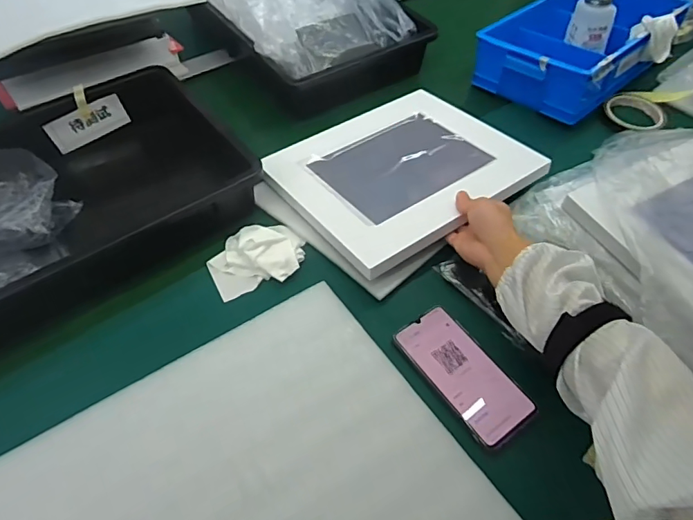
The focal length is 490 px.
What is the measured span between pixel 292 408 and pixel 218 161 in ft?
1.261

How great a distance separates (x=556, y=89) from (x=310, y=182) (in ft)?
1.276

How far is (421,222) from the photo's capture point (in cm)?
54.7

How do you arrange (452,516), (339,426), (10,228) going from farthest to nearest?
(10,228) > (339,426) > (452,516)

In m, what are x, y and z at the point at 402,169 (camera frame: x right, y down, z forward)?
(0.072, -0.117, 0.629)

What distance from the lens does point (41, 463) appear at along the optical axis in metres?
0.415

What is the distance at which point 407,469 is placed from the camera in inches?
17.20

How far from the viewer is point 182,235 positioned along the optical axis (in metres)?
0.564

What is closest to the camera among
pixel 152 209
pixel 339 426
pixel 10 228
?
pixel 339 426

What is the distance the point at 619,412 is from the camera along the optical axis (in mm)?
324

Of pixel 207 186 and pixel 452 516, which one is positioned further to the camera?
pixel 207 186

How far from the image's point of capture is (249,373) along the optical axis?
484 mm

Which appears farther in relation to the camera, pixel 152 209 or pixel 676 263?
pixel 152 209

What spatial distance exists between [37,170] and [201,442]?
1.212 feet

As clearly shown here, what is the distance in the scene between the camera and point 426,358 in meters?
0.499

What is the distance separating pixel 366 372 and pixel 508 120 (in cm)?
49.6

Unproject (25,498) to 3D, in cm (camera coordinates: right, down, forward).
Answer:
(-26.2, 19.5, 39.6)

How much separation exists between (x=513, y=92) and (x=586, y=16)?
155 millimetres

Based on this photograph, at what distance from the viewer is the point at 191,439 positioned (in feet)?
1.448

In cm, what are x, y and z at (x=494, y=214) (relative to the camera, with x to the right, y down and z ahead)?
(15.5, -4.8, 50.9)

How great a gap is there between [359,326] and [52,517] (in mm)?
313

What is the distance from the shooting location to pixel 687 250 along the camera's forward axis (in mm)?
508

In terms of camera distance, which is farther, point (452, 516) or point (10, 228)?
point (10, 228)
